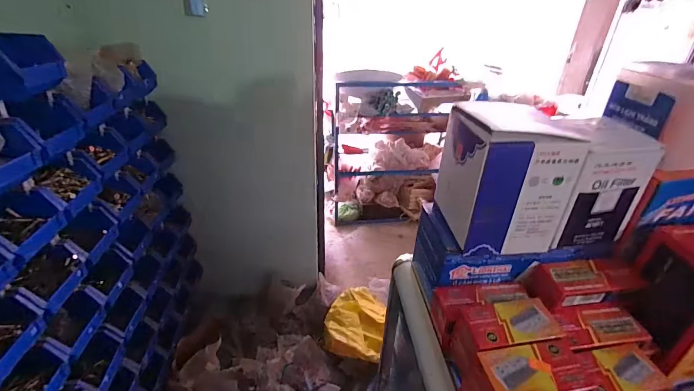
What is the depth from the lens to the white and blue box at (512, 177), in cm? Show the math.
Opposite edges: (438, 169), (582, 169)
Real size across the line of sight ≈ 18.7 cm
Size in the image = 582 - 438 = 144 px
Focal length ≈ 350 px
Depth = focal length * real size / size in the image = 350 * 18.7 / 144 = 45.5 cm
